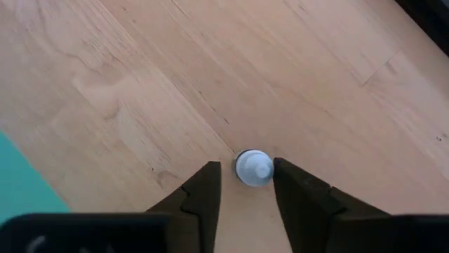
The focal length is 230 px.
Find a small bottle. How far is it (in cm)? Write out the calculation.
Pixel: (254, 169)
Edge pixels: (254, 150), (254, 186)
Apparent span = 186 - 150 = 36 px
Actual span ≈ 1.8 cm
Distance = focal length * actual span / apparent span = 230 * 1.8 / 36 = 11.5 cm
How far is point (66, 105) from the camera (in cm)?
13.7
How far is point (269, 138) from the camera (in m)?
0.141
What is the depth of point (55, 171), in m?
0.132
